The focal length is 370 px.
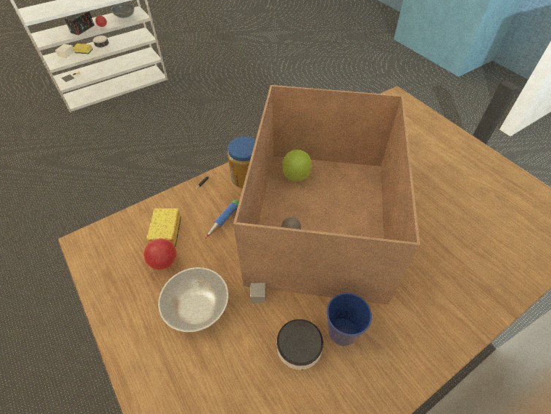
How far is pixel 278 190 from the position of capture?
94.6 cm

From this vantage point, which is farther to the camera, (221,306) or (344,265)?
(221,306)

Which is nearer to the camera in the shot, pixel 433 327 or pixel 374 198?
pixel 433 327

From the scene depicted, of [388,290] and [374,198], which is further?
[374,198]

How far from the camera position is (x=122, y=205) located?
1.88 metres

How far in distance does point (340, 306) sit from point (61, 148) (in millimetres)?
2042

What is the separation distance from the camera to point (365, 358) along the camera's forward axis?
27.05 inches

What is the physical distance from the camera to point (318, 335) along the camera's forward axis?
680 mm

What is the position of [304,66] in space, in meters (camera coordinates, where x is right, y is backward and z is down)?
(0.206, -2.672, -1.003)

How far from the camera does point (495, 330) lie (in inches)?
28.20

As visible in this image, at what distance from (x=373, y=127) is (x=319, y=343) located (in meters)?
0.52

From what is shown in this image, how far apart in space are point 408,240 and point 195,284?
0.43 metres

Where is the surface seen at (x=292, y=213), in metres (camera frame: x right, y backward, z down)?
(0.041, -0.898, 0.017)

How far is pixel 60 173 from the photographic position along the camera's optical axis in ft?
6.64

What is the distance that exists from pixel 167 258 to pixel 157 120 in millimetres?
1725

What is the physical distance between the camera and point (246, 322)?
734 millimetres

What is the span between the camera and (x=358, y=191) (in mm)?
942
